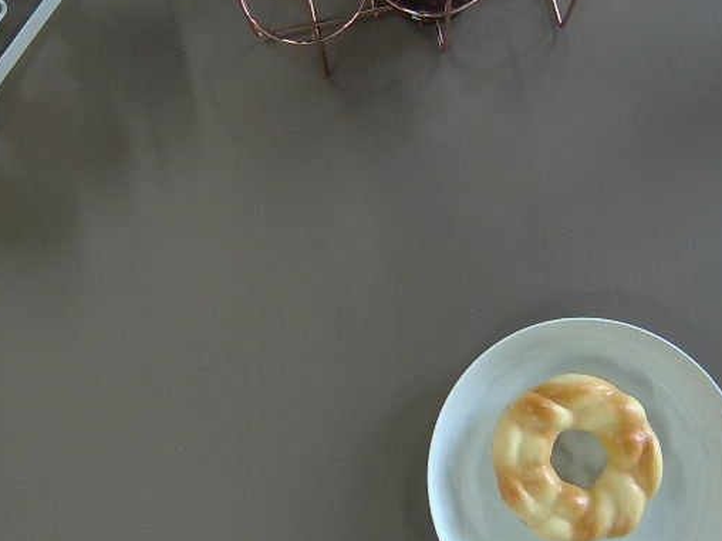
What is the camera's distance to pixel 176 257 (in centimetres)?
47.5

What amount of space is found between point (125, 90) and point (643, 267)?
0.40 meters

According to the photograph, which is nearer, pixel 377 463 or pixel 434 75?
pixel 377 463

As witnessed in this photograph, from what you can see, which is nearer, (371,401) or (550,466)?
(550,466)

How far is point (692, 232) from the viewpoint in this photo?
1.483 ft

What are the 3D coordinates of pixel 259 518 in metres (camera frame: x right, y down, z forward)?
(-0.067, 0.165, 0.446)

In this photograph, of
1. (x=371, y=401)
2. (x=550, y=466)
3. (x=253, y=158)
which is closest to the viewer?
(x=550, y=466)

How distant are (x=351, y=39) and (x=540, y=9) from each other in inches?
5.59

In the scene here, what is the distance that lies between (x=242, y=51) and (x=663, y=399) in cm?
38.6

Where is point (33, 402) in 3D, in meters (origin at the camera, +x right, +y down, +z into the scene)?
(-0.227, 0.092, 0.468)

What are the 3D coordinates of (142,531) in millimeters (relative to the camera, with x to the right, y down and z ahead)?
(-145, 175, 450)

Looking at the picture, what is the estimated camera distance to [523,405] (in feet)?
1.40

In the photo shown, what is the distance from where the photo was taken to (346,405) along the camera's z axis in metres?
0.45

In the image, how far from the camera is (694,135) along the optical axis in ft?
1.51

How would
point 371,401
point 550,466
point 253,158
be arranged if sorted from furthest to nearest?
point 253,158, point 371,401, point 550,466

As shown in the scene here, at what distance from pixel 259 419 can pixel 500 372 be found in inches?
6.55

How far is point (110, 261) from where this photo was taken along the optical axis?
47.8 centimetres

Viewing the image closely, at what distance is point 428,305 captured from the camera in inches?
18.06

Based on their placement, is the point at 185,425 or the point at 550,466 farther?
the point at 185,425

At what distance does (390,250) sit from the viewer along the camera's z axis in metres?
0.47

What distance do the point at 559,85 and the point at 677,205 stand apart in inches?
4.68

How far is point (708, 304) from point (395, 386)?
221 millimetres

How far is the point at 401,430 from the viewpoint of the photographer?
449mm
